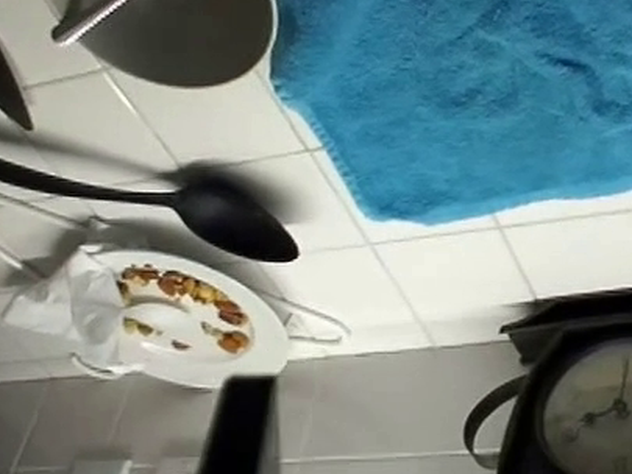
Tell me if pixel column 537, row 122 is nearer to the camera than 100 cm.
yes
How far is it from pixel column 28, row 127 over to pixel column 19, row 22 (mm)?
104 mm
